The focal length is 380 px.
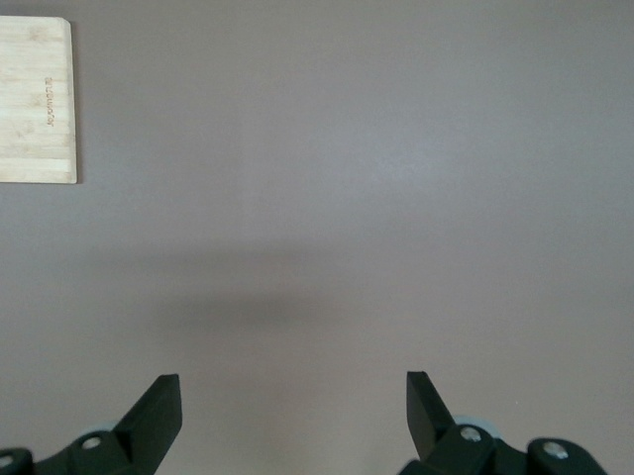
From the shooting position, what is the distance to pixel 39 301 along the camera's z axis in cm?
61.7

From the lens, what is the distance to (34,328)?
2.042 ft

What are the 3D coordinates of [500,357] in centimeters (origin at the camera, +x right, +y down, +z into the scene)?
(28.7, 18.8, 60.4)

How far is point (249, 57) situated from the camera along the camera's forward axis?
0.567 metres

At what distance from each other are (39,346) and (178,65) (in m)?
0.508

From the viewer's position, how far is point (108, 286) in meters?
0.611

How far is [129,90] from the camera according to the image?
0.577 meters

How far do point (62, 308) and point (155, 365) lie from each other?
17.6 cm

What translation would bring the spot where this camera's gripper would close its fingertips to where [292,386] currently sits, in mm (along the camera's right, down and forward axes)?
(-33, 179, 456)

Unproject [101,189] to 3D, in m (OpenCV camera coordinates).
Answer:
(-0.341, -0.078, 0.595)

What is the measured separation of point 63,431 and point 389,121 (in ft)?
2.418

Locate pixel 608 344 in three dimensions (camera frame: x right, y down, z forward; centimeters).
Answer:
(45.4, 16.6, 59.6)

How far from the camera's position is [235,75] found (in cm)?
57.1

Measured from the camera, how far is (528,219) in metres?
0.580

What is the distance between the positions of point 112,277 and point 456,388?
1.898ft

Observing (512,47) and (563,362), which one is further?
(563,362)

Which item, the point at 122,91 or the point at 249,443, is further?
the point at 249,443

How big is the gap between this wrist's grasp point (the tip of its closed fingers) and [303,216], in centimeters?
43.7

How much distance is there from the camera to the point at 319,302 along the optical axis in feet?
1.979

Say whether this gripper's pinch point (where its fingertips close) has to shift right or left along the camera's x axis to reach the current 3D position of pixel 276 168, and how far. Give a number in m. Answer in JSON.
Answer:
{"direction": "left", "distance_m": 0.054}

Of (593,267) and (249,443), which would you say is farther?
(249,443)

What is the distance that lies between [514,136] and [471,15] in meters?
0.186

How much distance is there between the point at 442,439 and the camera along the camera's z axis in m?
0.109

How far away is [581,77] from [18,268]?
916mm

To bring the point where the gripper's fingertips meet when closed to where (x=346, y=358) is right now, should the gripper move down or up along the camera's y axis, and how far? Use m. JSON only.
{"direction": "down", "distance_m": 0.132}
